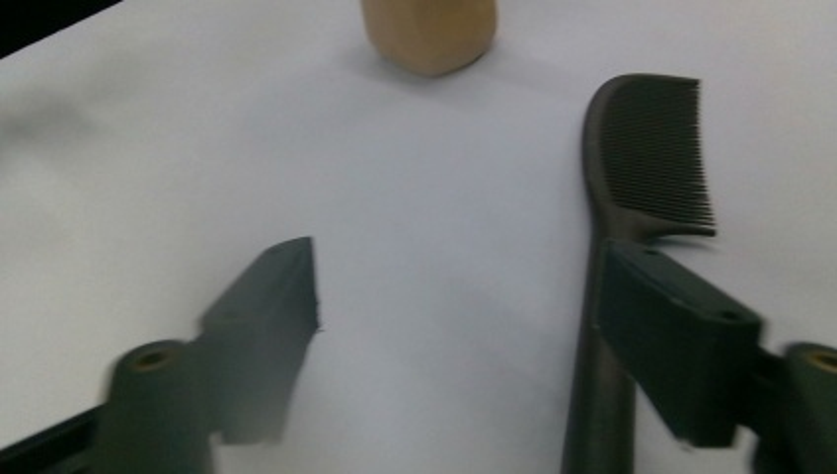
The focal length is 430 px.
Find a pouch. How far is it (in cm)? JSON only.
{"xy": [429, 32], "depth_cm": 24.0}
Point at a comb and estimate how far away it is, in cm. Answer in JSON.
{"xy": [634, 166], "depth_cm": 18.9}
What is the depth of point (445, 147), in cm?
22.6
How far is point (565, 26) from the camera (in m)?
0.27
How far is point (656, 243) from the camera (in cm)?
17.1
